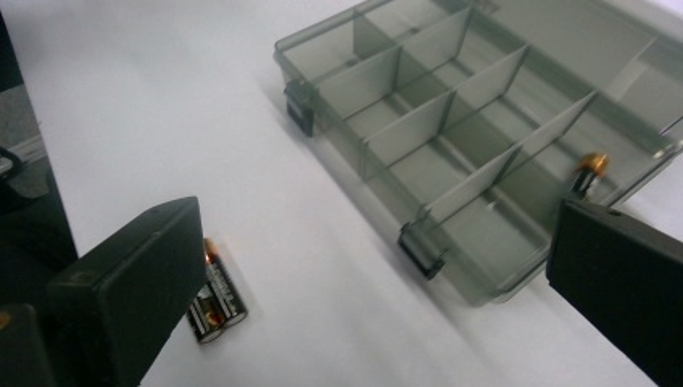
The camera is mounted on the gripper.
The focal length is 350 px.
> What's the depth to the spot at (285,134), in m? Roughly is fine.
about 0.24 metres
> Let me know the depth of the spot at (466,234). In m, please. Roughly is fine.
about 0.20 metres
> quick check: the spot at (493,178) or the spot at (656,271) closer to cam?
the spot at (656,271)
> Measure how far the spot at (646,270) and the spot at (285,134) are from each other. In m, please. Roughly is fine.
about 0.21 metres
> How far from the spot at (466,234) is the spot at (218,260), in m? Roughly is fine.
about 0.14 metres
> Where along the depth axis is the spot at (646,270), counting from the camera, in m? Roughly is fine.
about 0.06 metres
